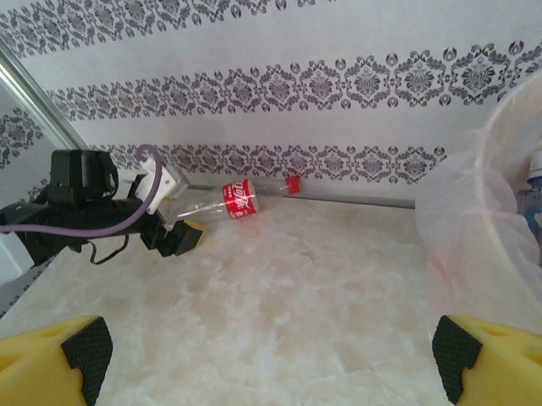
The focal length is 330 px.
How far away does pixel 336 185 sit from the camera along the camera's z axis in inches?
22.19

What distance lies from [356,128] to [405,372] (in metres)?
0.314

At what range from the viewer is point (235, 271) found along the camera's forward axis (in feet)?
1.724

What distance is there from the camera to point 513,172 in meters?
0.214

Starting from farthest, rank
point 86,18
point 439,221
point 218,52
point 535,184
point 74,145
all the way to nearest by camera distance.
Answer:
point 74,145 > point 86,18 > point 218,52 > point 535,184 > point 439,221

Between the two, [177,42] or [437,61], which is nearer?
[437,61]

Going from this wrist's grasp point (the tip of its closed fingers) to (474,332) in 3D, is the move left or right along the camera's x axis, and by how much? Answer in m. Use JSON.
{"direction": "right", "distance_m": 0.048}

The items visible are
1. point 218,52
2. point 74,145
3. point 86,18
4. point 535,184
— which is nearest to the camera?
point 535,184

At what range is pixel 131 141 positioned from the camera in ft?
2.214

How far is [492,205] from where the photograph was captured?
13.4 cm

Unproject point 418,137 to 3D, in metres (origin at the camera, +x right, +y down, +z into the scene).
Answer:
(0.198, -0.093, 0.444)

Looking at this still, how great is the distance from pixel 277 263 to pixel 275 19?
33.3cm

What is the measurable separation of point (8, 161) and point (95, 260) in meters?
0.256

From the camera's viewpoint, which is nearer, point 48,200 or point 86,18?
point 48,200

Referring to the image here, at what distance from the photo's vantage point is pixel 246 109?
1.678 ft

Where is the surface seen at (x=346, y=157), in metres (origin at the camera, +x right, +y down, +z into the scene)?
(0.116, -0.075, 0.513)

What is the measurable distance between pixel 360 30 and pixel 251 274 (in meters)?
0.358

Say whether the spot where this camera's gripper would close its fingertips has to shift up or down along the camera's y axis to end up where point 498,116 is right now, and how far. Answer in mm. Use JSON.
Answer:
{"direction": "up", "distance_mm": 82}

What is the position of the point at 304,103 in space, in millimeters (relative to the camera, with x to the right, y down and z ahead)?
(47, -145, 468)

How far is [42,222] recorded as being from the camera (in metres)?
0.371

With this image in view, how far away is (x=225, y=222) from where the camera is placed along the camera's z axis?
605 mm

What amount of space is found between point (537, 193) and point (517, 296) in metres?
0.133

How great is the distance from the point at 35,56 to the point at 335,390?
0.716 meters

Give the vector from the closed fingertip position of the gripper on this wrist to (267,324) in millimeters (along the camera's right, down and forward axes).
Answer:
(-6, 124, 357)

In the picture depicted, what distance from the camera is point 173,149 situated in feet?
2.121

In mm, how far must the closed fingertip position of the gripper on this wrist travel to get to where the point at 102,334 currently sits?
47

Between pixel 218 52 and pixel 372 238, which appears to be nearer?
pixel 218 52
